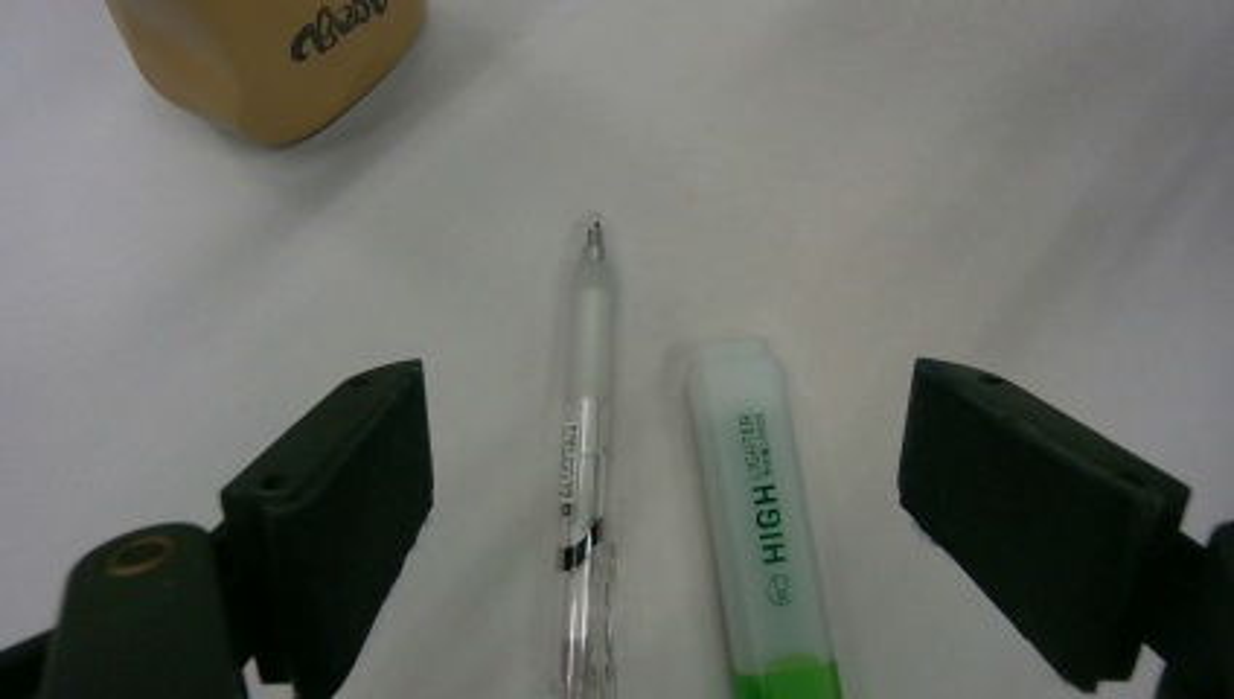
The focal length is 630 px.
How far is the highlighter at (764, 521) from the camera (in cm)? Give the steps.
Real span: about 2.4 cm
Opposite edges: (710, 530), (808, 515)
Span in pixels = sqrt((808 - 710)^2 + (530 - 515)^2) = 99 px
Distance = focal length * real span / span in pixels = 630 * 2.4 / 99 = 15.3 cm
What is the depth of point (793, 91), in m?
0.205
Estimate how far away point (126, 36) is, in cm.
16.1
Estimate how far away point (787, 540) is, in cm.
15.3
